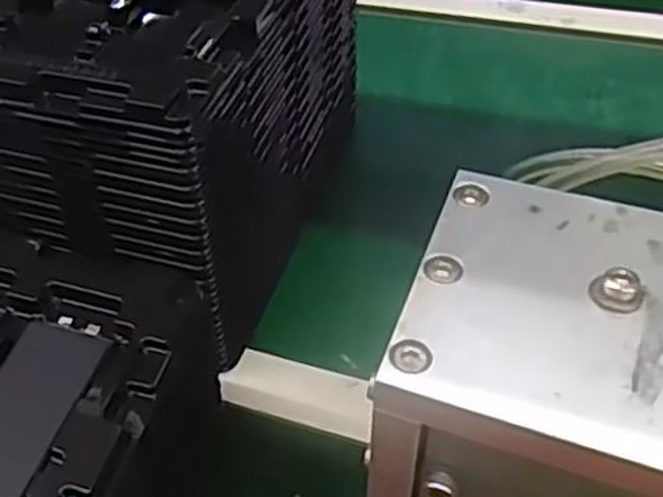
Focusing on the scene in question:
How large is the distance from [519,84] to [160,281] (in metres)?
0.416

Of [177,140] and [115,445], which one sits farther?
[177,140]

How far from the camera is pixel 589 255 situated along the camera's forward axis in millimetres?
226

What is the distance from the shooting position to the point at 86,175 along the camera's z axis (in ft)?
1.332

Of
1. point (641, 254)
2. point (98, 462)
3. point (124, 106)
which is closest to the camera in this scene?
point (641, 254)

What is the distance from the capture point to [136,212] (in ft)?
1.360

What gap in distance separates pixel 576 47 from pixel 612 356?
22.13 inches

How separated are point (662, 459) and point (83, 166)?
30.2cm

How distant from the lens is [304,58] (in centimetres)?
50.0

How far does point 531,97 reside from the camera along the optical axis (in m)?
0.687

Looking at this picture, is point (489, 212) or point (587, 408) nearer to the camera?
point (587, 408)

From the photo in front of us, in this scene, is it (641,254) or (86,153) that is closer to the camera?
(641,254)

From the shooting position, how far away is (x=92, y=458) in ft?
1.052

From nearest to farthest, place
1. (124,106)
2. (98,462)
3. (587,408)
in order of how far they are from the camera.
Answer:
(587,408), (98,462), (124,106)

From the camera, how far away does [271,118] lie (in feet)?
1.538

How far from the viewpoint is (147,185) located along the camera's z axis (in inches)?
15.73

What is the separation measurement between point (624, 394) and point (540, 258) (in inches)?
1.71

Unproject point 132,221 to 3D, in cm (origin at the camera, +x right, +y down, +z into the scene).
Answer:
(-10.3, -1.4, 41.6)

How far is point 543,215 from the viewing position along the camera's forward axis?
0.235m

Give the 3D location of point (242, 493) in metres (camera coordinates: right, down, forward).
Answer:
(-0.049, 0.131, 0.440)

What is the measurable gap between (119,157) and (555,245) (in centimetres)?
23.6

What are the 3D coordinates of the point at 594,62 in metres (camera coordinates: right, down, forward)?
(0.208, -0.151, 0.703)
